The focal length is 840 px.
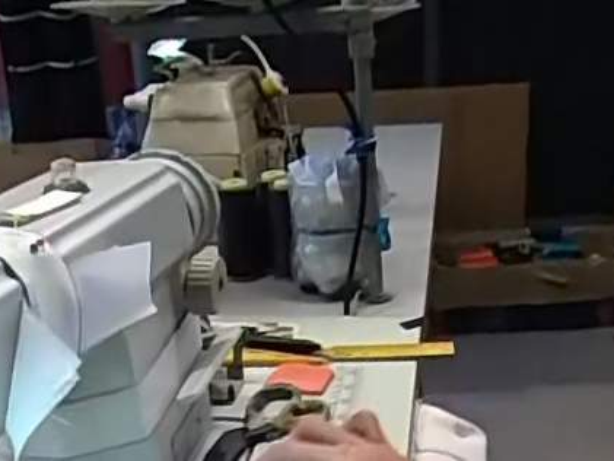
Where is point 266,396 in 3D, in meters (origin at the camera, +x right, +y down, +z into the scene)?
(-0.033, 0.135, 0.684)

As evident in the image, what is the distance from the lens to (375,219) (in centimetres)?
86.7

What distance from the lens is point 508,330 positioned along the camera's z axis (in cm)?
264.0

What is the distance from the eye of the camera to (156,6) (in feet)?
2.731

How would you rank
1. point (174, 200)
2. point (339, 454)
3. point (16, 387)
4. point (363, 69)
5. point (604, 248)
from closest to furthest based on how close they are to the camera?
1. point (16, 387)
2. point (339, 454)
3. point (174, 200)
4. point (363, 69)
5. point (604, 248)

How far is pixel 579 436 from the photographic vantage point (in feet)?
6.648

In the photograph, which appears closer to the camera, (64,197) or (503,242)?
(64,197)

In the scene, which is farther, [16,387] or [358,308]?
[358,308]

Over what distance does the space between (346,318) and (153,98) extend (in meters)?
0.470

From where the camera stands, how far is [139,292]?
0.463 m

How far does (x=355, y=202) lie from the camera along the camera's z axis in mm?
878

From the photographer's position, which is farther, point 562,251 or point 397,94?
point 562,251

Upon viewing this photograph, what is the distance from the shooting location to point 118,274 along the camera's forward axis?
0.451 metres

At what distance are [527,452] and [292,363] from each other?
143.9 centimetres

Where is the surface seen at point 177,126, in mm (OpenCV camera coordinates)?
(-174, -140, 1133)

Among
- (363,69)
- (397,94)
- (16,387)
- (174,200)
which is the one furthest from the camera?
(397,94)

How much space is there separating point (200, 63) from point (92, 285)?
892 millimetres

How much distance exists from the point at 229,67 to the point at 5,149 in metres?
1.580

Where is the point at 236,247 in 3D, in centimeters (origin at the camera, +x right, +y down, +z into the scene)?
(-8.6, 2.1, 103.8)

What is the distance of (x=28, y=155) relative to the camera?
2.803 meters

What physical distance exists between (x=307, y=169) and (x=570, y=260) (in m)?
1.978

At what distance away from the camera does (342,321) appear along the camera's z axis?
836 millimetres

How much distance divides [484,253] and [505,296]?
0.245 m
